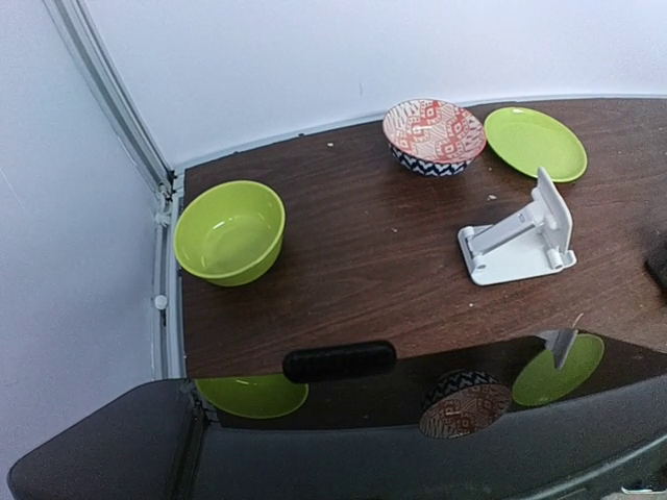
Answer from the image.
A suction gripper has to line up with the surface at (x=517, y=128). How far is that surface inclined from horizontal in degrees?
8

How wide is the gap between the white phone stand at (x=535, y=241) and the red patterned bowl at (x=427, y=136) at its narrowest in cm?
5.6

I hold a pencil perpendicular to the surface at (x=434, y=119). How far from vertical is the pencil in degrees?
69

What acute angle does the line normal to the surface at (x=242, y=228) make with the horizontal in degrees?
77

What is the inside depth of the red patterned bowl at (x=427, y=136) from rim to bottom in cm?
4.6

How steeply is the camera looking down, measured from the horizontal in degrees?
57

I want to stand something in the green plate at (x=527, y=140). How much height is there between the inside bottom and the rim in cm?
1.3

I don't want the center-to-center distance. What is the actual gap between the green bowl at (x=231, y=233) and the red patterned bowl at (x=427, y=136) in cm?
12.5

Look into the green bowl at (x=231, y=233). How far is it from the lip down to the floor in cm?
3.8

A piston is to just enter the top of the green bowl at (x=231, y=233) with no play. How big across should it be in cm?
10.6

